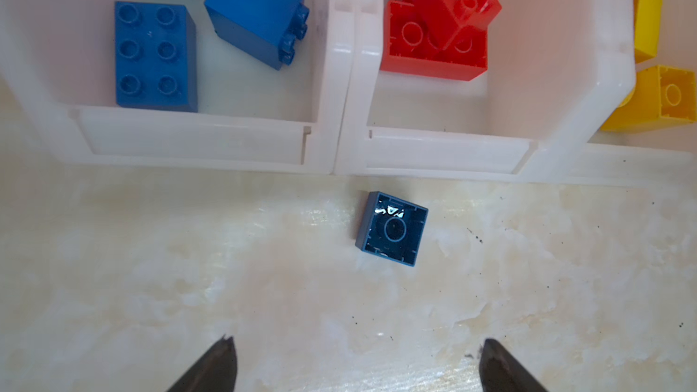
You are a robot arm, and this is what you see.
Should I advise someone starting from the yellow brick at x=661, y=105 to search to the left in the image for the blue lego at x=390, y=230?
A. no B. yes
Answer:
B.
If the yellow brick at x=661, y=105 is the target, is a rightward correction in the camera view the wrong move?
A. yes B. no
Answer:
B.
